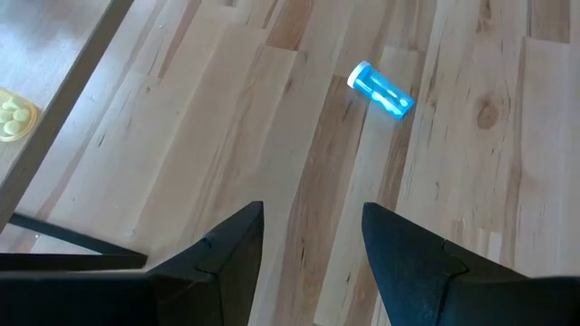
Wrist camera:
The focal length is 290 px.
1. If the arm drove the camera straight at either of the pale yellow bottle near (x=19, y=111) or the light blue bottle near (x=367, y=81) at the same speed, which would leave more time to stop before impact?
the light blue bottle
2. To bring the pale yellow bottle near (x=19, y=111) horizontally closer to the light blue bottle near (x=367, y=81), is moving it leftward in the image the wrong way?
yes
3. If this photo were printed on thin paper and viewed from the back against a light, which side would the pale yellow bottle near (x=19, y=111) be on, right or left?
right
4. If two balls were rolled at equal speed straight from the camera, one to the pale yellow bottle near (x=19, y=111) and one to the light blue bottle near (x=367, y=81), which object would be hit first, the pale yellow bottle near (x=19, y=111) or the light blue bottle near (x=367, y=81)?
the pale yellow bottle
